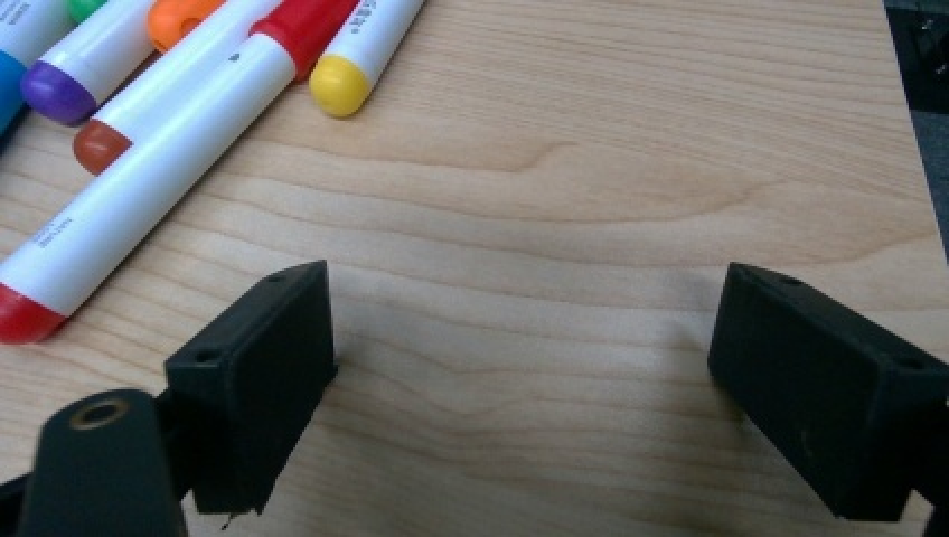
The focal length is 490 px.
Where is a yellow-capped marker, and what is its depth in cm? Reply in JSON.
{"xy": [354, 61], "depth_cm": 12.7}
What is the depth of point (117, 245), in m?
0.107
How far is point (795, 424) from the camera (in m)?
0.071
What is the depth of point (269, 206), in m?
0.121
